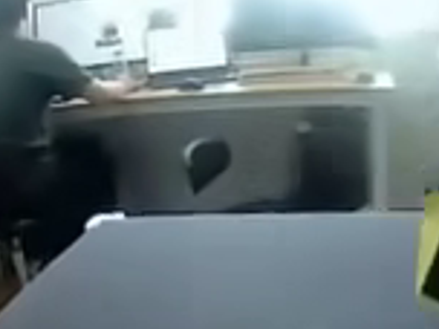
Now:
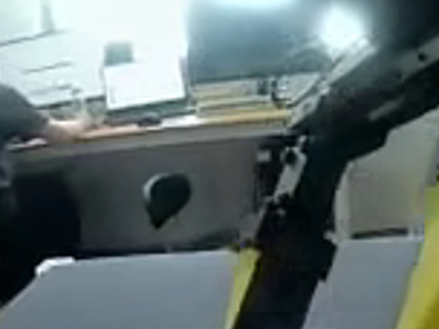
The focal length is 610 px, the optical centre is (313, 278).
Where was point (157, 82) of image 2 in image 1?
[198, 48]
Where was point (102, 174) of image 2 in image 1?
[140, 137]
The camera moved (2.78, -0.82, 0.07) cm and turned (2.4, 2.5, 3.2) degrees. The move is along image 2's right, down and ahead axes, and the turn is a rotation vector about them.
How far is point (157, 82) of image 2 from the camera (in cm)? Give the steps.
Same point in image 1: (198, 48)
Lens distortion: too large to triangulate
Estimated depth ~ 225.0 cm
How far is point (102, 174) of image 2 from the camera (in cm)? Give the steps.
Same point in image 1: (140, 137)
Lens distortion: too large to triangulate
Estimated depth ~ 218.5 cm
